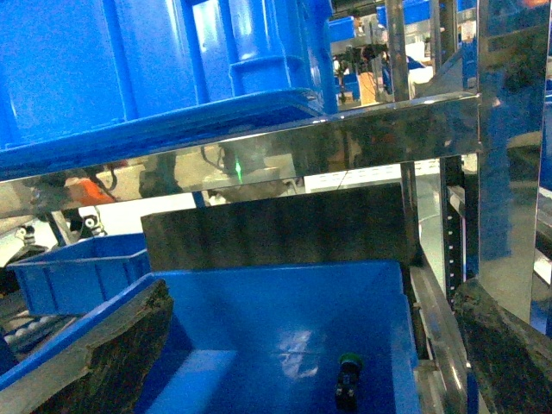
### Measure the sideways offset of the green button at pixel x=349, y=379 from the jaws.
Right: 0.082 m

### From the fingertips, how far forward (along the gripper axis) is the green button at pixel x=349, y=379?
0.228 m

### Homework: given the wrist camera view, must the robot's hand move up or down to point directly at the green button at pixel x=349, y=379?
Down

